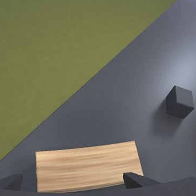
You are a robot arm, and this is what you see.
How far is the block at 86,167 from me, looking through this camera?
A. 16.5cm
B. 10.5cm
A
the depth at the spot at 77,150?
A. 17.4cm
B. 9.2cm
A
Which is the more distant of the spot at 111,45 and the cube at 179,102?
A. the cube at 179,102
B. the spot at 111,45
B
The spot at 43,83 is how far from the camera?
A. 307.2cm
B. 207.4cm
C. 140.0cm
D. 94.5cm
C
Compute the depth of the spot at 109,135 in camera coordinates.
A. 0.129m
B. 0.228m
B
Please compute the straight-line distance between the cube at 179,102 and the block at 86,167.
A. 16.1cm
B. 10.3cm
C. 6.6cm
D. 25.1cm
A
